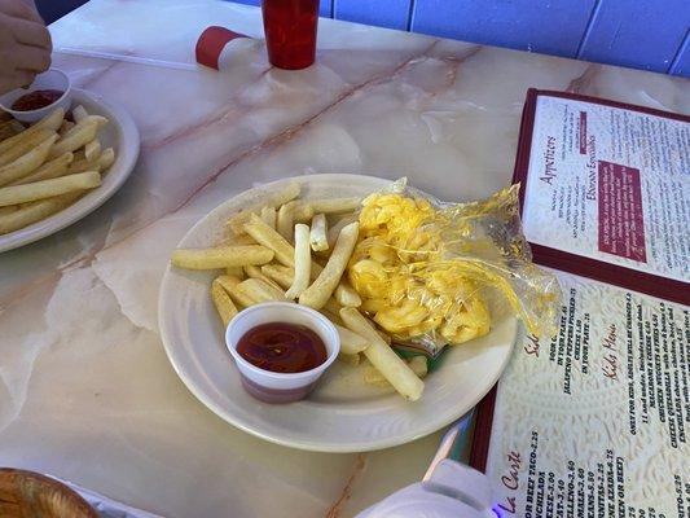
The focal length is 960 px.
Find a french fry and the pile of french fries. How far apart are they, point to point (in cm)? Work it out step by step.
French fry: at (220, 257), depth ≈ 63.9 cm
Pile of french fries: at (303, 276), depth ≈ 63.0 cm
Difference across the image ≈ 5.7 cm
Depth difference = 63.9 − 63.0 = 0.9 cm
Total distance = √(difference across the image² + depth difference²) = √(5.7² + 0.9²) = 5.8 cm
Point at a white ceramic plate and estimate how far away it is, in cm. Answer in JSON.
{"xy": [342, 385], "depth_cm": 60.5}
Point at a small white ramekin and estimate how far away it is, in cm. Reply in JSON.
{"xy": [275, 380], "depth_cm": 56.0}
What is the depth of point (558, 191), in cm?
76.2
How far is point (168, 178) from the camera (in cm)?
76.8
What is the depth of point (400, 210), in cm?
65.5
